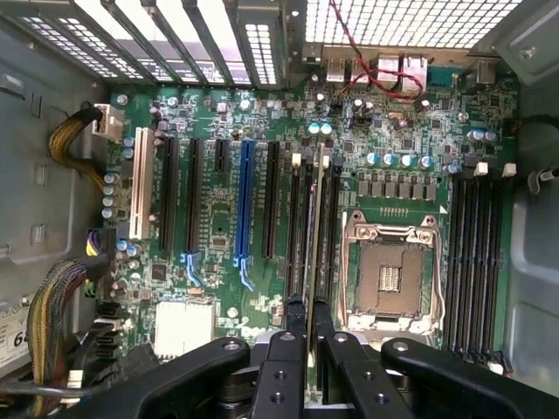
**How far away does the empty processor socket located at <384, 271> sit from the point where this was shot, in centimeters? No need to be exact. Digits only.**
27

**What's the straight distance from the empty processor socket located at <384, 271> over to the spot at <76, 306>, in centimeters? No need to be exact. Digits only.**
24

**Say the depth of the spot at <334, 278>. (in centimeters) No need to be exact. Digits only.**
27

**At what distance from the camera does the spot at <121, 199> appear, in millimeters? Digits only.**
274

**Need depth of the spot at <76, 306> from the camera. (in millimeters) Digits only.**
266

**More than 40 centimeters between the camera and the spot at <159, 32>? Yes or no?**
No

